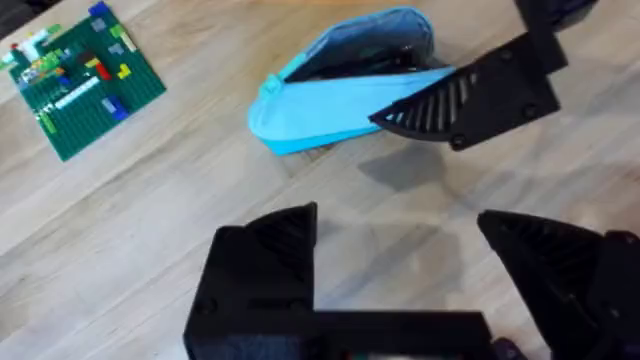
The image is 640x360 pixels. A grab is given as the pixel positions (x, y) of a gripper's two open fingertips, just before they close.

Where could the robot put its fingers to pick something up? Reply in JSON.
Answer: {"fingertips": [[103, 116], [131, 99]]}

